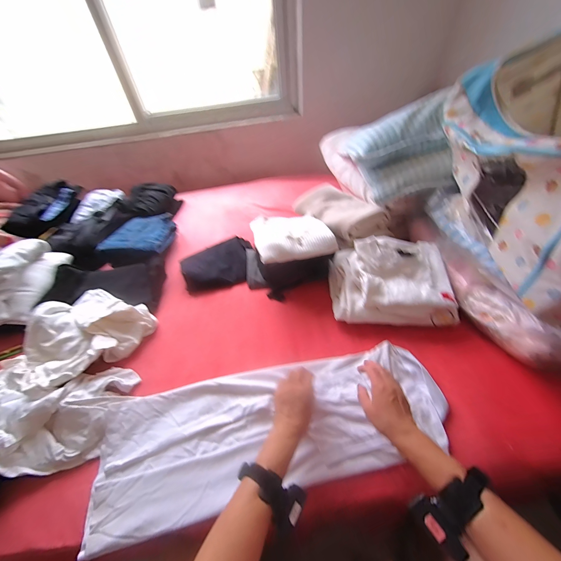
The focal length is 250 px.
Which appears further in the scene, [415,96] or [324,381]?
[415,96]

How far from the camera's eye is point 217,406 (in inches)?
22.19

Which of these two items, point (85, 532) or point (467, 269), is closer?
point (85, 532)

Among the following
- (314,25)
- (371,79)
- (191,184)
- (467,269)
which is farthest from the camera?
(191,184)

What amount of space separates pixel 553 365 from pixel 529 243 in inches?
10.34

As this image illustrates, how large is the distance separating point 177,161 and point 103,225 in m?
0.61

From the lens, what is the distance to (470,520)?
316 mm

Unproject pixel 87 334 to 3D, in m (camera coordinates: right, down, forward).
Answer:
(-0.492, 0.137, 0.631)

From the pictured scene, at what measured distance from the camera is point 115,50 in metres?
1.12

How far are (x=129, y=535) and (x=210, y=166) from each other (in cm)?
148.5

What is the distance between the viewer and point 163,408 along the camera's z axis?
1.877 ft

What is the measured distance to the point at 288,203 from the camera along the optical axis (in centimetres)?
118.4

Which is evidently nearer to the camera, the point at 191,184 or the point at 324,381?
the point at 324,381

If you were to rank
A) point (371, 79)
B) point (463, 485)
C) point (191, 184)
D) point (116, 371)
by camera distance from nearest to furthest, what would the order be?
point (463, 485), point (116, 371), point (371, 79), point (191, 184)

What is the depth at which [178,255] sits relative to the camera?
37.90 inches

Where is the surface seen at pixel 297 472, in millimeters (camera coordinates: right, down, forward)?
(32, 362, 466)

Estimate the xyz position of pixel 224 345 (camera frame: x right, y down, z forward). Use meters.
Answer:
(-0.157, 0.181, 0.687)

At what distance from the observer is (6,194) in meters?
1.32

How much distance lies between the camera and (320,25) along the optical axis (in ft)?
3.52

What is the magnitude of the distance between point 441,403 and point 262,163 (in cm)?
139.4

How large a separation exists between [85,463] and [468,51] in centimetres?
191.0

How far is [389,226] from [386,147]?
25.7 centimetres

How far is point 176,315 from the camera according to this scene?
0.77 meters
